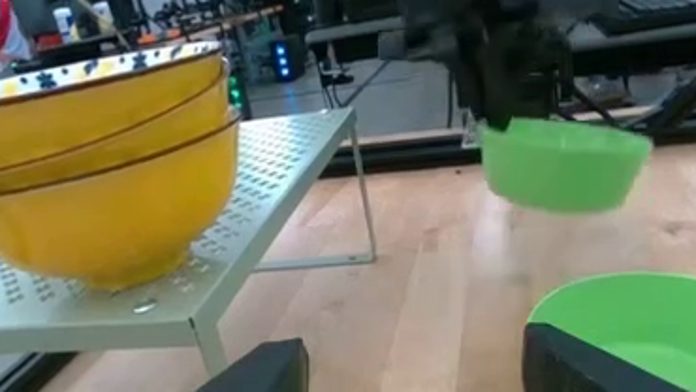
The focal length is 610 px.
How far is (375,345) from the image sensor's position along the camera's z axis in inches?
16.39

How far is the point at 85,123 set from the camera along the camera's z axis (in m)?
0.19

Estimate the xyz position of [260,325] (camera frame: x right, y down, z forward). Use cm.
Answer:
(-6.9, 10.2, 47.5)

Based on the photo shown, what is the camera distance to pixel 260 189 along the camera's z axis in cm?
34.9

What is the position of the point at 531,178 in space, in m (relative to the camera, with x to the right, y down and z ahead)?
(0.127, -0.012, 0.423)

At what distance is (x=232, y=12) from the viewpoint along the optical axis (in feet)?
14.47

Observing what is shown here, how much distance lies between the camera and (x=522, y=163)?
424mm

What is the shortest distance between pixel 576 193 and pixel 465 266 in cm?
12.0

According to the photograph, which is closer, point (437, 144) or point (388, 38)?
point (388, 38)

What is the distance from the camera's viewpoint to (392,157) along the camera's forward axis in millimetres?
773

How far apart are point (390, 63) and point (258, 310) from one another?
0.749 ft

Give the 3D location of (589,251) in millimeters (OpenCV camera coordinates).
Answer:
(194, 45, 484)

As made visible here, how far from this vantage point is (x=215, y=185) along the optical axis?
23.7 cm

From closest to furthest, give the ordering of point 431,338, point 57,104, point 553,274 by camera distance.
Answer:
point 57,104 → point 431,338 → point 553,274

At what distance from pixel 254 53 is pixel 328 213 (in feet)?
13.23

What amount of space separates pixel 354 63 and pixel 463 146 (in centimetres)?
50.5

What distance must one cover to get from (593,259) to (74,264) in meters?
0.39

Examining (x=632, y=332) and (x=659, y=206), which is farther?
(x=659, y=206)

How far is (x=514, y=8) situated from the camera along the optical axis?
425mm

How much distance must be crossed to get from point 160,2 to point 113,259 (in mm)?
4457

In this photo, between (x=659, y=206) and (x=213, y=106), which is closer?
(x=213, y=106)

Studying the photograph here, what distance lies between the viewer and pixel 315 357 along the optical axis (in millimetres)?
418

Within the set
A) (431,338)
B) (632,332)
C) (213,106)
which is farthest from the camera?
(431,338)
